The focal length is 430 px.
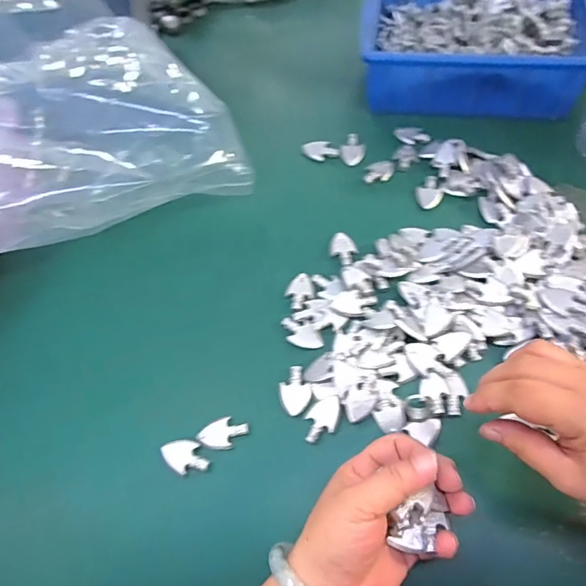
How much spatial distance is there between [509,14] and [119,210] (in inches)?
17.58

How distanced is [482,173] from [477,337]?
18.7 cm

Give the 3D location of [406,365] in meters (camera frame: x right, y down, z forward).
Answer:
(0.095, 0.061, 0.342)

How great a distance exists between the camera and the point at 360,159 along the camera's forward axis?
0.476 m

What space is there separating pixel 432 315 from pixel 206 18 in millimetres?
542

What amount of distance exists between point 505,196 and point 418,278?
0.129 meters

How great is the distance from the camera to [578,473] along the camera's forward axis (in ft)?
0.689

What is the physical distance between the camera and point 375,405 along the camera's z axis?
32.7 centimetres

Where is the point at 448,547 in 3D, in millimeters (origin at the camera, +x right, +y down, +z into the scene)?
(90, 148, 226)

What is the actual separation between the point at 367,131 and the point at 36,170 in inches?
12.66

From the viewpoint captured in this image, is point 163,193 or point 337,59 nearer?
point 163,193

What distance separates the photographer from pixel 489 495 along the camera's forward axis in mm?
293

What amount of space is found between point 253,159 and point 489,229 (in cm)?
26.5

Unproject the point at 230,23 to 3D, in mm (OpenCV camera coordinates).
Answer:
(-79, -363, 638)

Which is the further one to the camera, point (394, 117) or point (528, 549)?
point (394, 117)

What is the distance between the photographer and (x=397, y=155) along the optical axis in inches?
18.52

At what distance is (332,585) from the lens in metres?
0.220

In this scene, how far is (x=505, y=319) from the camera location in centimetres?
34.3

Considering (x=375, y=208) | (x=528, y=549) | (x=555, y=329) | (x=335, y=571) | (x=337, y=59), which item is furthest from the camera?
(x=337, y=59)

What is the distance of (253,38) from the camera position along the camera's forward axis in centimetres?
61.8

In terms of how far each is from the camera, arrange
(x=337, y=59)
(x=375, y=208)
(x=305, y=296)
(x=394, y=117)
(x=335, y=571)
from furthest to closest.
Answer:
(x=337, y=59), (x=394, y=117), (x=375, y=208), (x=305, y=296), (x=335, y=571)

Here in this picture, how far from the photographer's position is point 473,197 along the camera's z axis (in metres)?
0.425

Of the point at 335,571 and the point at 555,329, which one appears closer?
the point at 335,571
